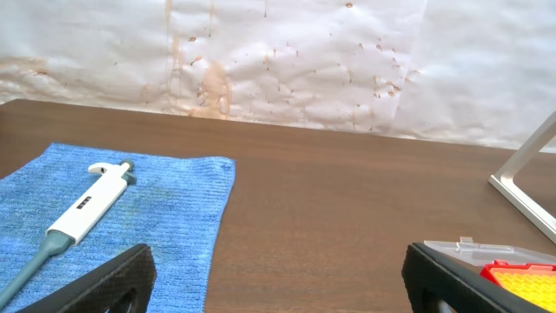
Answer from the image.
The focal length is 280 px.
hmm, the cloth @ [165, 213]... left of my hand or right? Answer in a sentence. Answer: It's left for the cloth @ [165, 213].
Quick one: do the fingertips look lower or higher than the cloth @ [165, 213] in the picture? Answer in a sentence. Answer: In the picture, the fingertips appear lower than the cloth @ [165, 213].
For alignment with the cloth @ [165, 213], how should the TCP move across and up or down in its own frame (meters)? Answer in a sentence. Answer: It's 0.144m to the left and 0.142m down.
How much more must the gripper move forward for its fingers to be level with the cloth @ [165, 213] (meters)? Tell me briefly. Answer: Looks like 0.199m.
